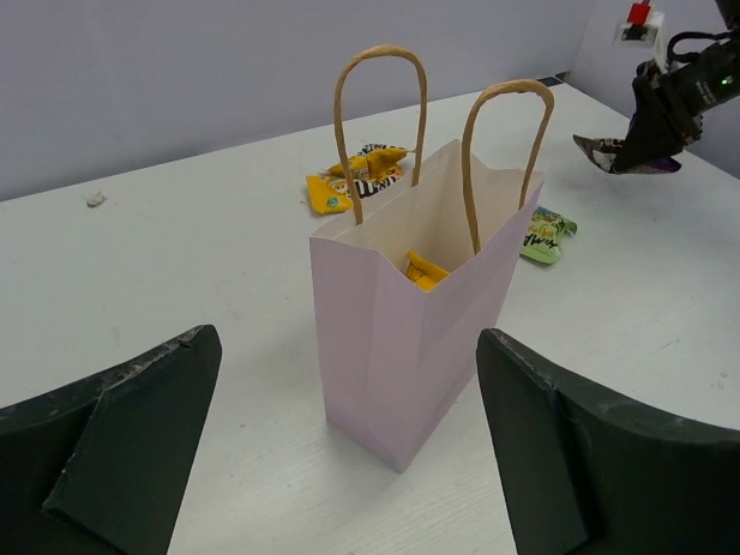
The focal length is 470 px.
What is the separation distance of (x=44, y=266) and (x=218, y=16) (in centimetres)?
37.1

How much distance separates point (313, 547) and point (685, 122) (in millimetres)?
572

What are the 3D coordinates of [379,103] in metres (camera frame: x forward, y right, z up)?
(0.791, 0.016, 0.290)

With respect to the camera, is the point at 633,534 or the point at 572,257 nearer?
the point at 633,534

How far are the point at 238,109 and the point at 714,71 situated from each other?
58.5 centimetres

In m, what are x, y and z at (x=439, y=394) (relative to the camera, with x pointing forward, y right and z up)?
(0.356, 0.052, -0.089)

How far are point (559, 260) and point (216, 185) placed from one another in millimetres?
451

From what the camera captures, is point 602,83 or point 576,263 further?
point 602,83

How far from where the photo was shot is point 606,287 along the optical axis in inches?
20.90

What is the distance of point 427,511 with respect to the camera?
0.359 metres

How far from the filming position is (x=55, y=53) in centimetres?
53.6

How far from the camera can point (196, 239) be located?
56.1 cm

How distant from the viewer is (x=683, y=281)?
541mm

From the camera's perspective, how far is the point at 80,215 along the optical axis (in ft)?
1.914

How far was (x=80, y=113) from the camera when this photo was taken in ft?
1.932

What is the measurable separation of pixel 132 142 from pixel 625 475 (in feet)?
2.351

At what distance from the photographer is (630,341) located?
48.0cm

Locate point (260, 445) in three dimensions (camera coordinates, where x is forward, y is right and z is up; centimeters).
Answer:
(39.0, -9.2, -14.1)

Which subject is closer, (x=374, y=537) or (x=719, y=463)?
(x=719, y=463)

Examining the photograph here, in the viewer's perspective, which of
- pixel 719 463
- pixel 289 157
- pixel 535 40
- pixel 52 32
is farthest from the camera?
pixel 535 40

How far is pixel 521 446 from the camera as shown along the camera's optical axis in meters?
0.108

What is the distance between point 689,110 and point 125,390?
2.046 feet

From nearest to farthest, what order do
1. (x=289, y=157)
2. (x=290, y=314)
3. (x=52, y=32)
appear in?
(x=290, y=314)
(x=52, y=32)
(x=289, y=157)
